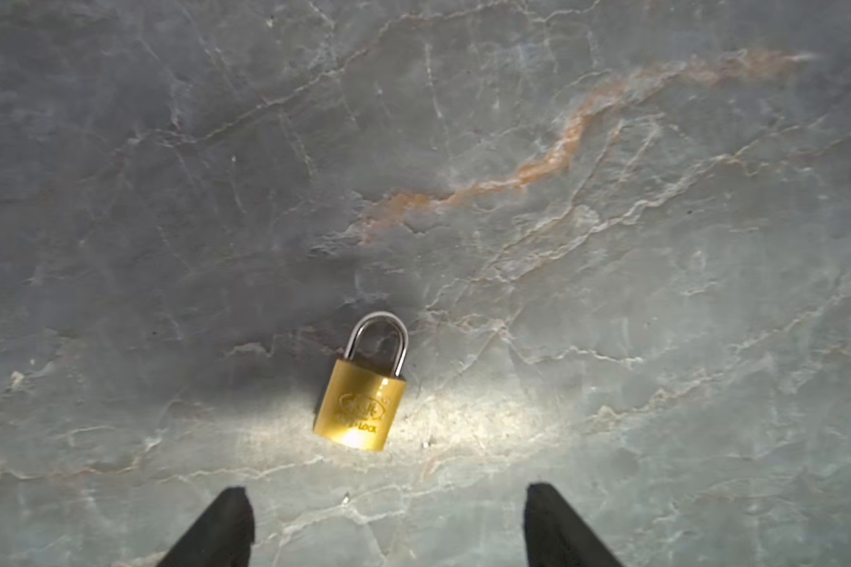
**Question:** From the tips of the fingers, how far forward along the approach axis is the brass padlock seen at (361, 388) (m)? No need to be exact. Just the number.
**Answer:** 0.04

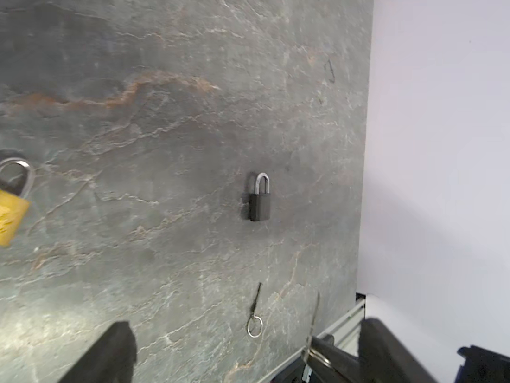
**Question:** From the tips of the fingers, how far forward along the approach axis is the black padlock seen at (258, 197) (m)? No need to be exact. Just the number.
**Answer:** 0.23

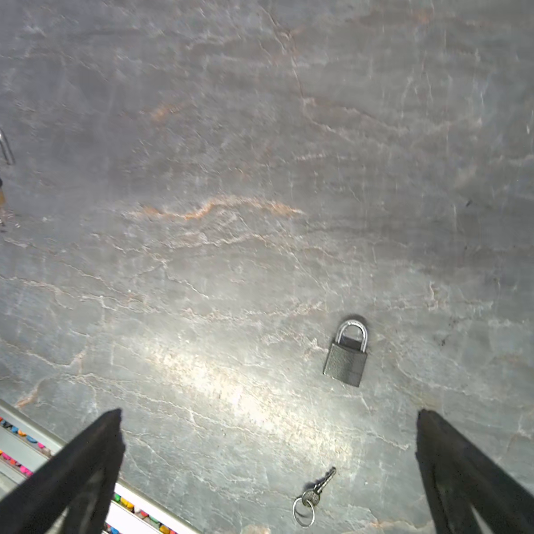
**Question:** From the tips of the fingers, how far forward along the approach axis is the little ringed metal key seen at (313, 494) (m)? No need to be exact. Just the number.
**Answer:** 0.09

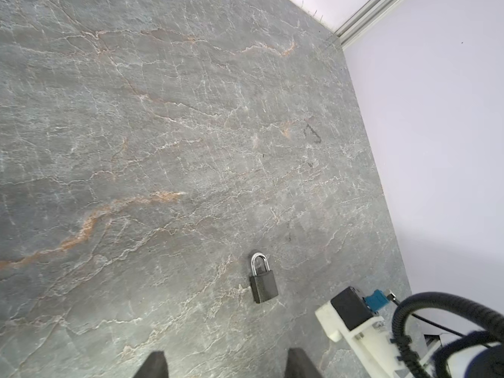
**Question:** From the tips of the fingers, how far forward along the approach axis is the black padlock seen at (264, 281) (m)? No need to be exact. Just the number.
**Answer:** 0.17

